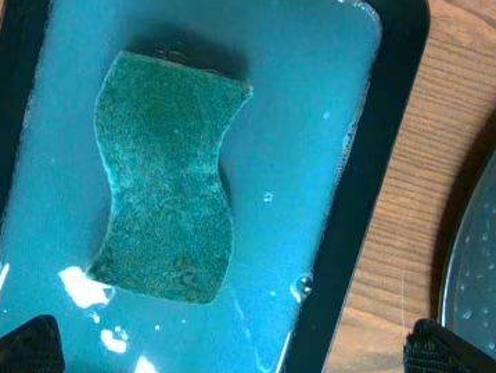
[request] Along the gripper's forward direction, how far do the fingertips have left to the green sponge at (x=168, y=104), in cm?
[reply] 13.9 cm.
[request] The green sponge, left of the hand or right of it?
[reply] Left.
